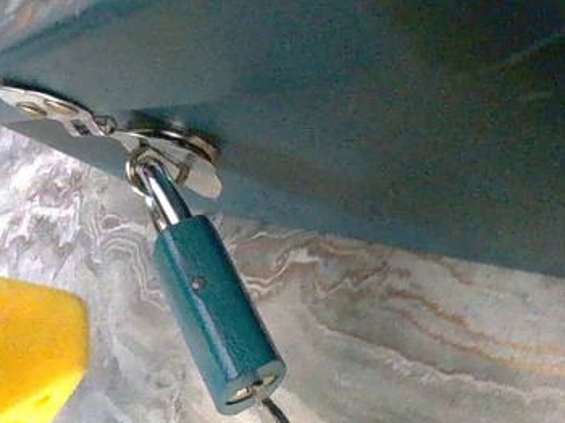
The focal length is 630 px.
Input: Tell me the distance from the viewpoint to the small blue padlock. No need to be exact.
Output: It's roughly 3 in from the lens.
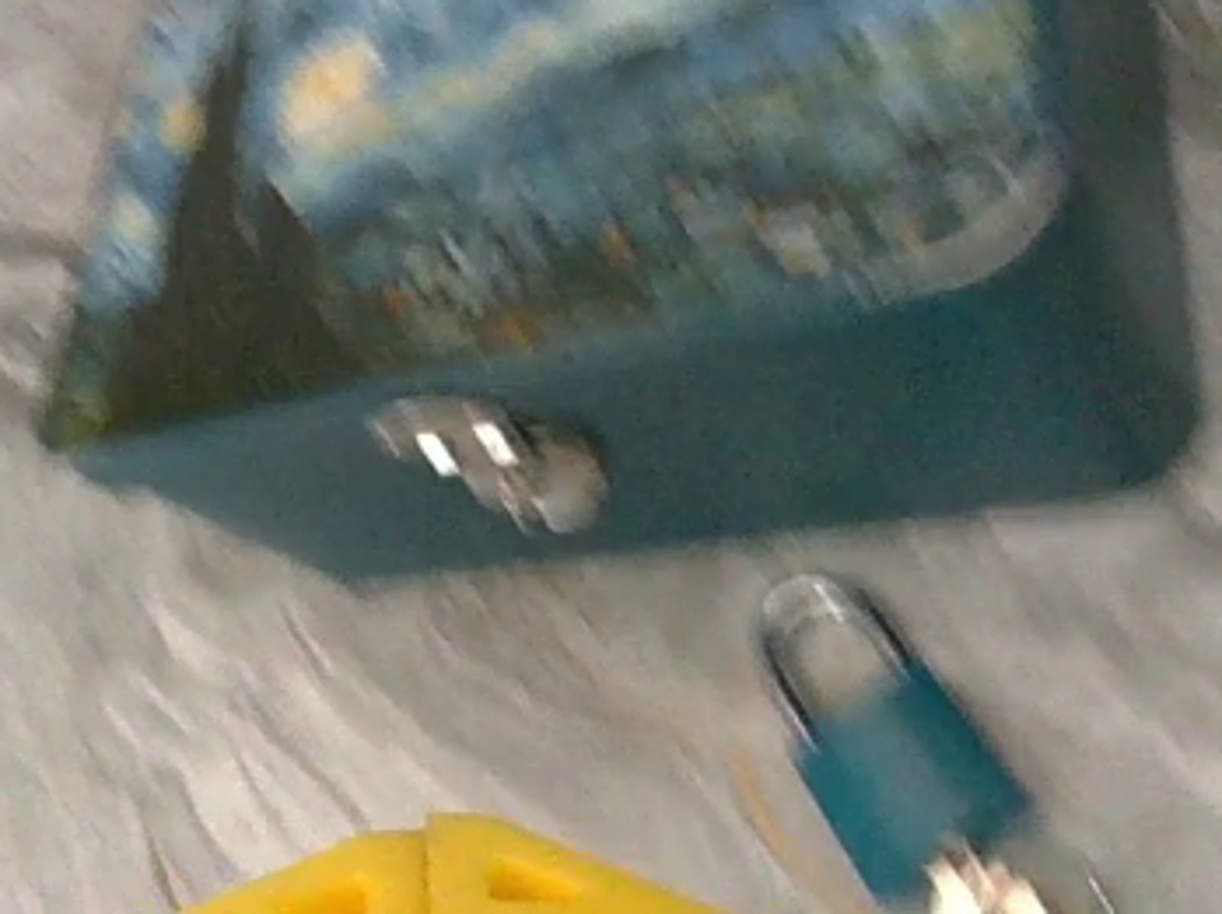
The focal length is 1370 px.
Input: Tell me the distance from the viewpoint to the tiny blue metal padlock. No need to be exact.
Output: It's roughly 7 in from the lens.
